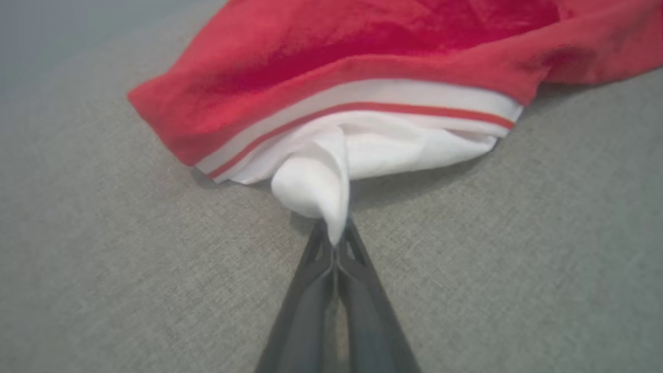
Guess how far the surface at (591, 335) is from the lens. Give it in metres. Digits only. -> 0.092
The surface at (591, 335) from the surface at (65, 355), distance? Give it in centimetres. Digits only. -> 19.1
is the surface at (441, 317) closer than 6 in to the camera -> yes
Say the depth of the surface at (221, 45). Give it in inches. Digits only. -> 4.0
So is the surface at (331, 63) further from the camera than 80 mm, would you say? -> yes
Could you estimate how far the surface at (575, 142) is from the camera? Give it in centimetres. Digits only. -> 13.6
